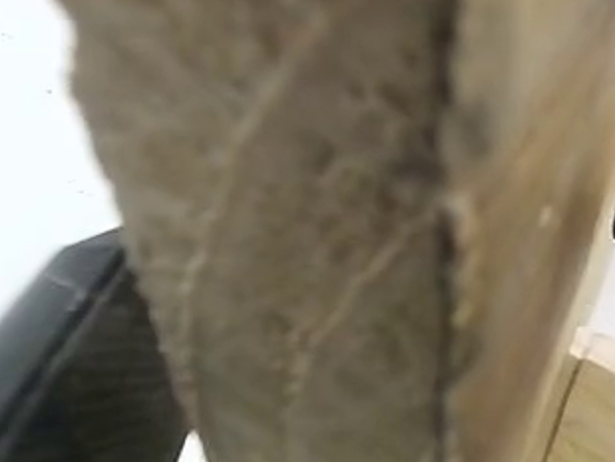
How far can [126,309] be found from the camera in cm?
7.9

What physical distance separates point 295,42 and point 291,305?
24mm

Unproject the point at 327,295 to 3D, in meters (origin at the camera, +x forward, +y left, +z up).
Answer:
(0.054, -0.002, -0.006)

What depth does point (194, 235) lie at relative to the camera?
0.191 feet

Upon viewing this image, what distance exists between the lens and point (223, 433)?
0.070 m

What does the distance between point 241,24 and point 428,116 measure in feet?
0.050

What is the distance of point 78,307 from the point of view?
7.5cm

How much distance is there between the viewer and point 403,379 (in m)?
0.055

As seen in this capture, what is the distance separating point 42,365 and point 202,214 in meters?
0.027

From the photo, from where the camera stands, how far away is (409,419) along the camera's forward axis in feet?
0.187

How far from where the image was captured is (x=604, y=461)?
11.4cm

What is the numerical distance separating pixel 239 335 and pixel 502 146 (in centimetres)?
3.2

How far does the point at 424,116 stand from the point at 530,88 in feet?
0.036

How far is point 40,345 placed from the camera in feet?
0.237

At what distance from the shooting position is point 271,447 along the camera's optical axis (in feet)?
0.224

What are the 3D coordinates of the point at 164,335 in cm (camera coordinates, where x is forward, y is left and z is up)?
(6.6, 1.4, -1.0)

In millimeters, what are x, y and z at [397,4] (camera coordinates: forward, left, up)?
(39, -6, 15)
